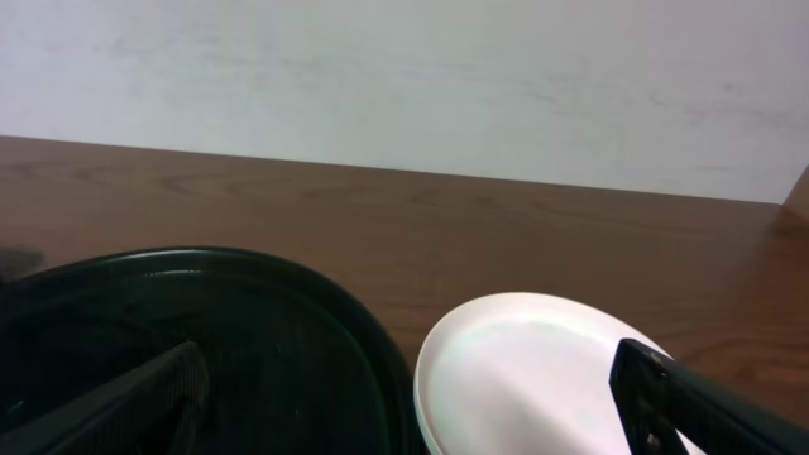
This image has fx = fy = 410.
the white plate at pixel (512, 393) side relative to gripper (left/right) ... Right
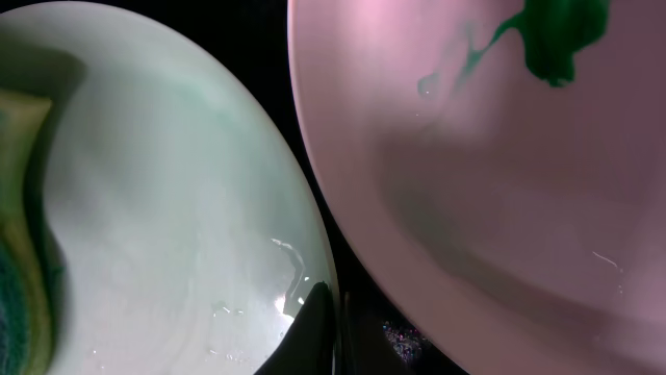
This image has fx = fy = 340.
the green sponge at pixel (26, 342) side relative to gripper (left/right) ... Left
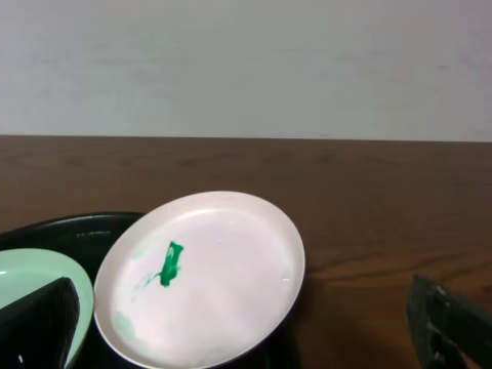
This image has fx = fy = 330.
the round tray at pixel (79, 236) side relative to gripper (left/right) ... Left
